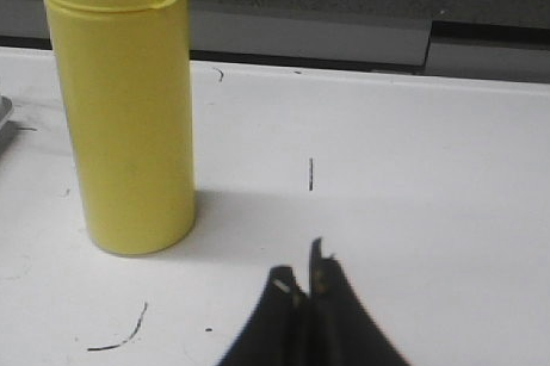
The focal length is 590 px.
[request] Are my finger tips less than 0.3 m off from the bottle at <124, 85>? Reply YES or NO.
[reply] YES
